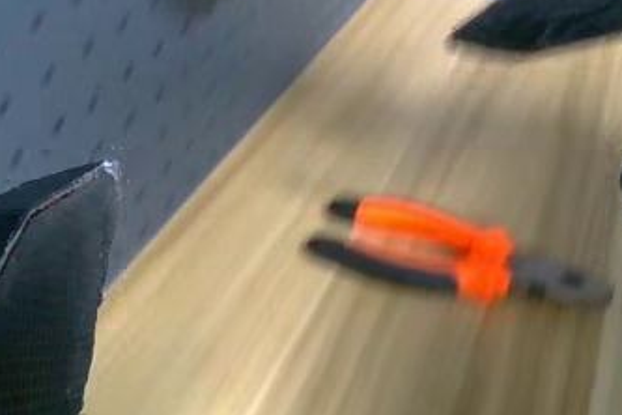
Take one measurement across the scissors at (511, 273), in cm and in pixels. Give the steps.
Actual size: about 13.7 cm
Opposite edges: (351, 227), (608, 301)
Size in the image = sqrt((608 - 351)^2 + (301 - 227)^2) = 267 px
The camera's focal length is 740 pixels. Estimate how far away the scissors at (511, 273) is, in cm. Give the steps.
Depth = focal length * actual size / size in the image = 740 * 13.7 / 267 = 38.0 cm
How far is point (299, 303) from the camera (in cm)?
36.8
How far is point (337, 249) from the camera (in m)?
0.386
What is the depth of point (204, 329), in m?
0.353
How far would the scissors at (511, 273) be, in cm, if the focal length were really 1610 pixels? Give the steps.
Depth = focal length * actual size / size in the image = 1610 * 13.7 / 267 = 82.6 cm
